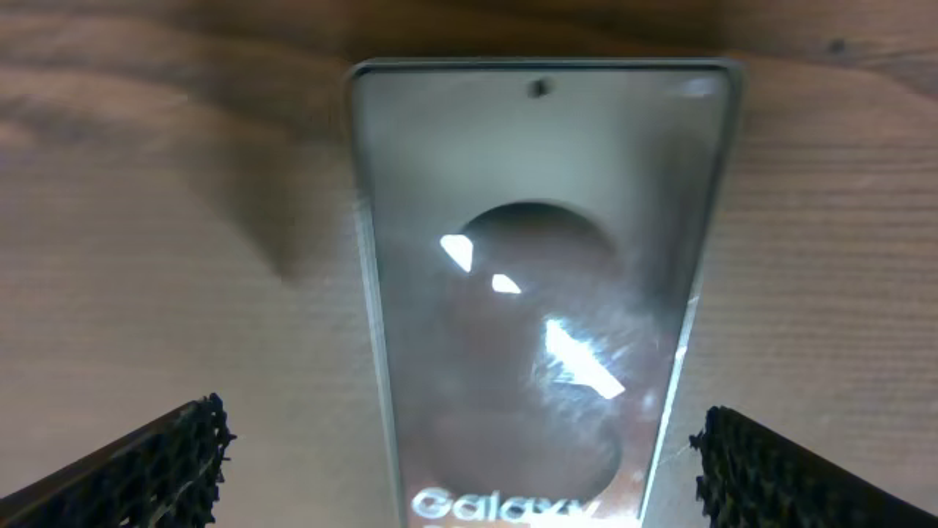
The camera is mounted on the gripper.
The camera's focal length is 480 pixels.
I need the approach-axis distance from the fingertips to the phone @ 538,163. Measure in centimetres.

3 cm

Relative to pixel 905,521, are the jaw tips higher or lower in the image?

higher

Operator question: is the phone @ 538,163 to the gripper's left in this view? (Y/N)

N

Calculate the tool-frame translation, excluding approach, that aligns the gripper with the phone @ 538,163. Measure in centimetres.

1 cm right, then 5 cm up

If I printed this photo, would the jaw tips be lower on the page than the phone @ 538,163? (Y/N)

Y

